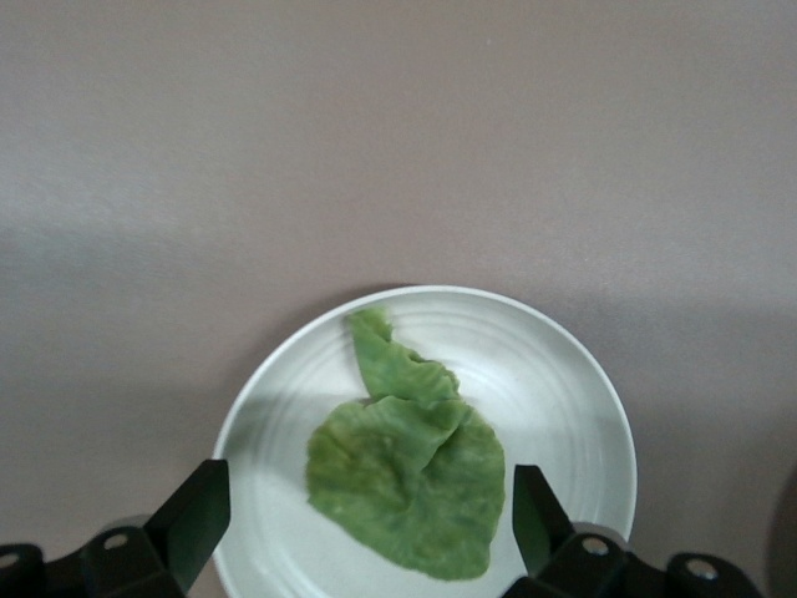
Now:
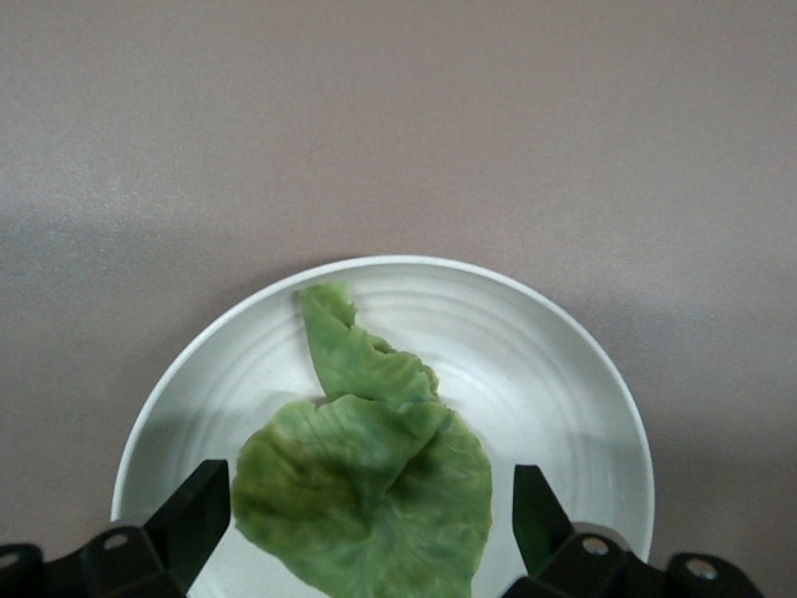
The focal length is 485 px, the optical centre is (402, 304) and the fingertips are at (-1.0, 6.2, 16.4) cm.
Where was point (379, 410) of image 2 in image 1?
[413, 408]
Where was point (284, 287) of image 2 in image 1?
[336, 314]
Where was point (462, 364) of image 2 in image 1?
[478, 368]
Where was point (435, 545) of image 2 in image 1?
[460, 515]
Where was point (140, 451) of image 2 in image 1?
[230, 443]
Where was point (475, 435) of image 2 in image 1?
[490, 426]
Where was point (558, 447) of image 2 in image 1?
[558, 435]
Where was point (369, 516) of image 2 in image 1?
[408, 491]
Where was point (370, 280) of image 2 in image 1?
[403, 304]
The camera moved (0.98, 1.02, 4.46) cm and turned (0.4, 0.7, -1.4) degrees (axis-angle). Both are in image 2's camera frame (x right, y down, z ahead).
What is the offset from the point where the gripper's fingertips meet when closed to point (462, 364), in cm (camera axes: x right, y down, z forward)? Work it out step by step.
In image 1: (478, 368)
Lens distortion: small
Without the rotation = (478, 368) rotated by (-0.4, -0.7, 1.4) degrees = (470, 373)
Shift in y = 373 − 364 = 9 px, too small to triangulate
Depth ≈ 18.9 cm
Right of the camera = (x − centre x) × depth ÷ focal length = (462 − 402) × 18.9 ÷ 485 = 2.3 cm
Down from the camera = (y − centre y) × depth ÷ focal length = (364 − 304) × 18.9 ÷ 485 = 2.3 cm
From the fingertips = (right, down, depth) − fingertips = (2.3, 2.3, 18.9) − (-1.0, 6.2, 16.4) = (3.3, -3.9, 2.5) cm
If I closed now, would that point be between the fingertips? no
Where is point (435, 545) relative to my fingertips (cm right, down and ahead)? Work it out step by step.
In image 1: (460, 515)
Lens distortion: small
Without the rotation = (460, 515) rotated by (-0.4, -0.7, 1.4) degrees = (449, 520)
Shift in y = 520 − 545 = -25 px
Pixels from centre = 520 − 304 = 216 px
Depth = (focal length × move down − pixels from centre × move ahead) ÷ shift = (485 × 1.02 − 216 × 4.46) ÷ (-25) = (494.7 − 963.36) ÷ (-25) = -468.66 ÷ (-25) = 18.7 cm
Right of the camera = (x − centre x) × depth ÷ focal length = (435 − 402) × 18.7 ÷ 485 = 1.3 cm
Down from the camera = (y − centre y) × depth ÷ focal length = (545 − 304) × 18.7 ÷ 485 = 9.3 cm
From the fingertips = (right, down, depth) − fingertips = (1.3, 9.3, 18.7) − (-1.0, 6.2, 16.4) = (2.3, 3.1, 2.3) cm
If I closed now, would that point be between the fingertips? no
